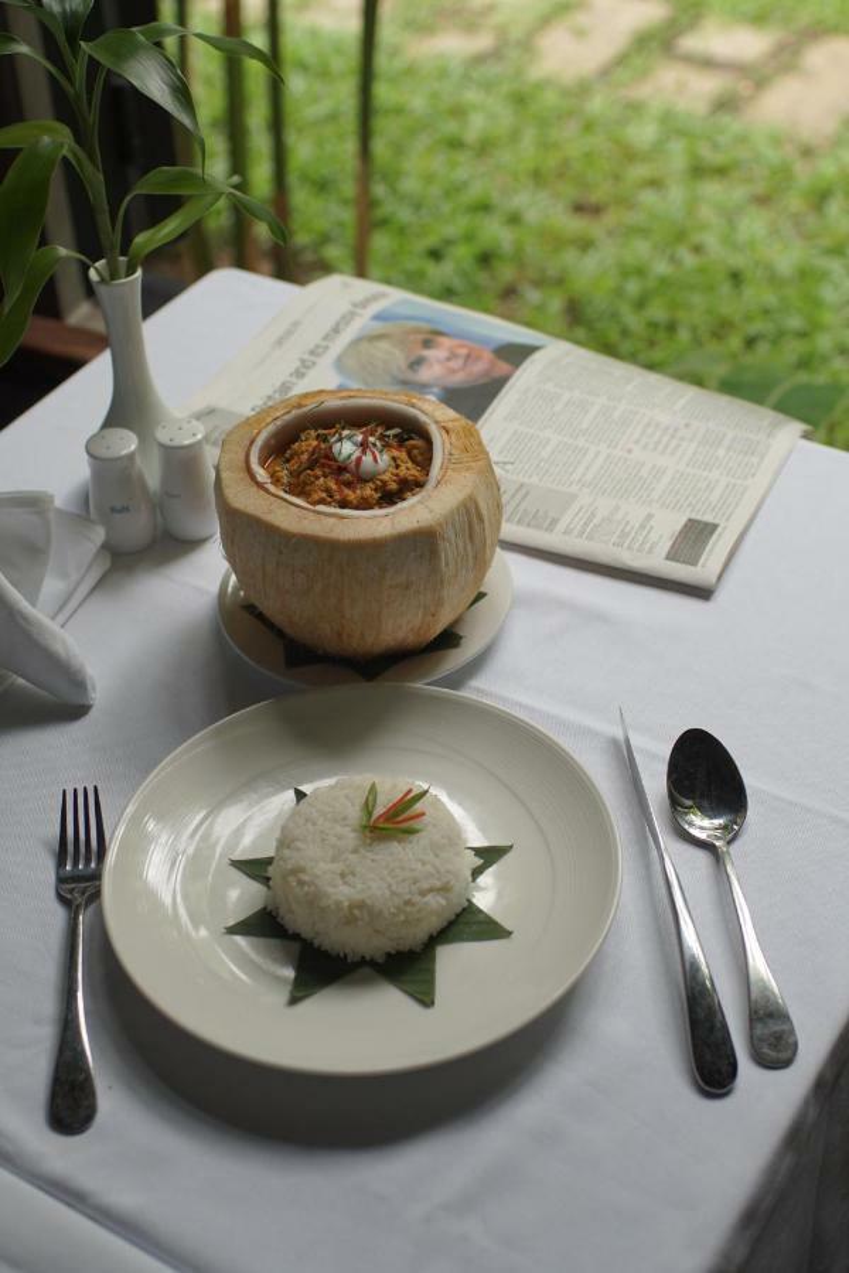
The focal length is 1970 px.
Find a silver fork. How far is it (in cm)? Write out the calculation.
Pixel: (75, 1036)
Endpoints: (70, 1135), (84, 787)
Apparent size = sqrt((84 - 70)^2 + (1135 - 787)^2) = 348 px
Actual size: about 16.4 cm
Distance from the camera = focal length * actual size / apparent size = 1970 * 16.4 / 348 = 92.8 cm
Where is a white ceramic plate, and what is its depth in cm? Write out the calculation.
Pixel: (246, 821)
Endpoints: (106, 901), (616, 850)
Apparent size = sqrt((616 - 106)^2 + (901 - 850)^2) = 513 px
Actual size: about 25.4 cm
Distance from the camera = focal length * actual size / apparent size = 1970 * 25.4 / 513 = 97.5 cm
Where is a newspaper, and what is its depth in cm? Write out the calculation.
Pixel: (535, 423)
Endpoints: (263, 330), (756, 504)
Apparent size = sqrt((756 - 263)^2 + (504 - 330)^2) = 523 px
Actual size: about 35.8 cm
Distance from the camera = focal length * actual size / apparent size = 1970 * 35.8 / 523 = 134.8 cm
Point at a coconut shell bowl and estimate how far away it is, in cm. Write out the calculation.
Pixel: (360, 548)
Endpoints: (218, 505), (493, 548)
Apparent size = sqrt((493 - 218)^2 + (548 - 505)^2) = 278 px
Actual size: about 15.1 cm
Distance from the camera = focal length * actual size / apparent size = 1970 * 15.1 / 278 = 107.0 cm
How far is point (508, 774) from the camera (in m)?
1.027
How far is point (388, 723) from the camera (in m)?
1.060
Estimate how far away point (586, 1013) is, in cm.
94.4
